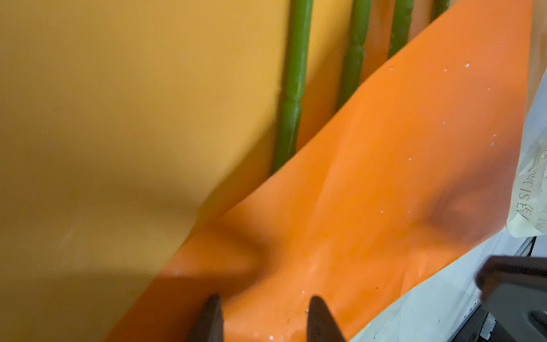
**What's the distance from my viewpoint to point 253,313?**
10.6 cm

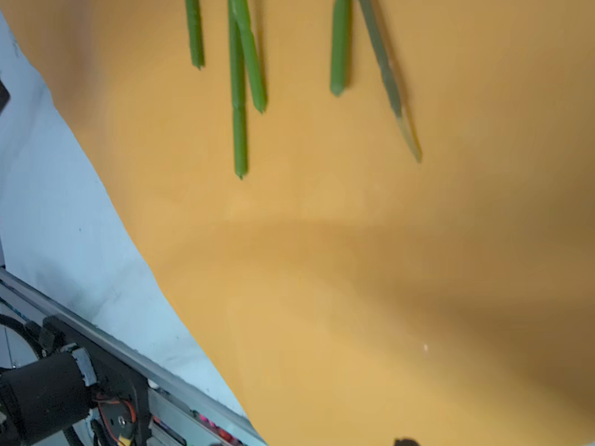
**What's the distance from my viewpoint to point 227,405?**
22.7 cm

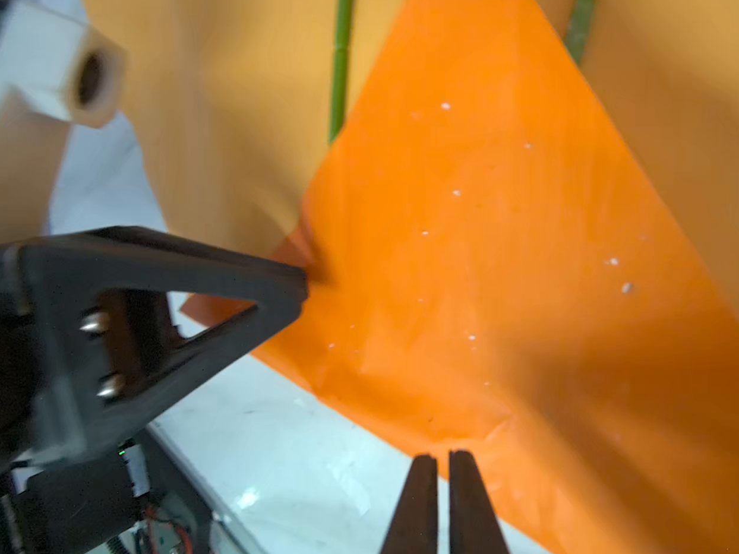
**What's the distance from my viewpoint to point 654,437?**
9.9 cm

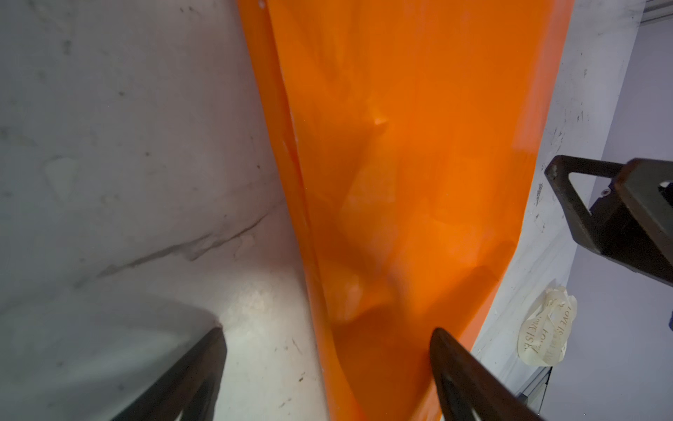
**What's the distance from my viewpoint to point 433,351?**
9.3 cm

